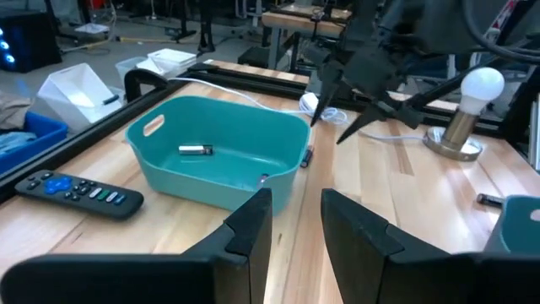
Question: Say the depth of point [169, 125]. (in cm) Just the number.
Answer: 38.7

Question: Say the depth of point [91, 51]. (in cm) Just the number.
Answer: 329.2

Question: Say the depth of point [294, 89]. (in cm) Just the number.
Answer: 64.4

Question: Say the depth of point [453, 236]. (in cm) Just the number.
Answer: 33.0

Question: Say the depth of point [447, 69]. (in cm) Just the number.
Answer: 194.4

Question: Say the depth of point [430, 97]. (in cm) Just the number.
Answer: 56.2

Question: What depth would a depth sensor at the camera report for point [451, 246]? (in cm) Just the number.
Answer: 31.8

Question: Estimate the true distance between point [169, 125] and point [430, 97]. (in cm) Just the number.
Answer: 51.1

